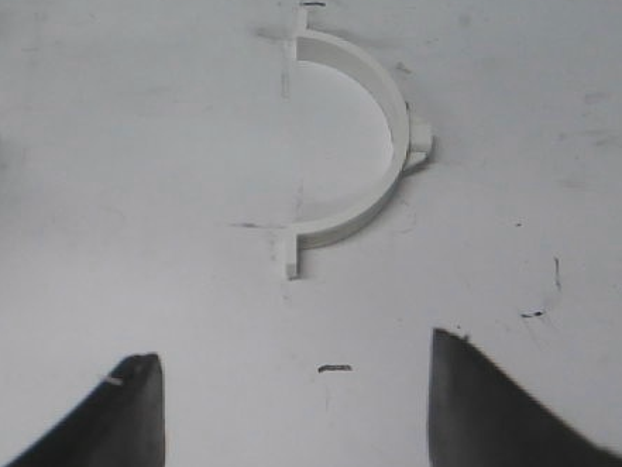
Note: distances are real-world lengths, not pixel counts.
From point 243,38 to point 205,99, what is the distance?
0.046 meters

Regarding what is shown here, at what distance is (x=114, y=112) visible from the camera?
0.375 meters

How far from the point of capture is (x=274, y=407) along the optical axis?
31.7 centimetres

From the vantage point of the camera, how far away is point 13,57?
0.386 metres

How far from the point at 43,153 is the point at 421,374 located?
8.81 inches

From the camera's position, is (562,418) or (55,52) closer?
(562,418)

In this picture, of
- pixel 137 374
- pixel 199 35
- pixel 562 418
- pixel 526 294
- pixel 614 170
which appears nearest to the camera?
pixel 137 374

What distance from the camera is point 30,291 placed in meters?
0.334

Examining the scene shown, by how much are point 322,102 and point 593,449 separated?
1.037 ft

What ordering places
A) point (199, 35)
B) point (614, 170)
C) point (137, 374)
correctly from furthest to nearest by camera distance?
point (199, 35), point (614, 170), point (137, 374)

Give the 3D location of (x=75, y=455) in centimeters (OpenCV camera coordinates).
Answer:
(-2.8, 2.6, 8.2)

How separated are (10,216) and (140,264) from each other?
7.2 centimetres

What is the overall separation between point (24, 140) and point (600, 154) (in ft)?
1.001

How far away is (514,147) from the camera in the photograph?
37.3 cm

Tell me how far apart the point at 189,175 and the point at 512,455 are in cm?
29.7

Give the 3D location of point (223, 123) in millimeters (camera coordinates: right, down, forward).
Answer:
(-48, -60, 375)

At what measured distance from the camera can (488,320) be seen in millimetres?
335

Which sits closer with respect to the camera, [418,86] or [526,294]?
[526,294]

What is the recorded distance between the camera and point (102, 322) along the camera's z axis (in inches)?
12.97

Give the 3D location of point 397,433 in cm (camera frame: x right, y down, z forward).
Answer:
(3.8, 8.9, 31.4)

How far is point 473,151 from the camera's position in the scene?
37.2 centimetres

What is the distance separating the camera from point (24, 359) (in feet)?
1.056

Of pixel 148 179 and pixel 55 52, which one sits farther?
pixel 55 52
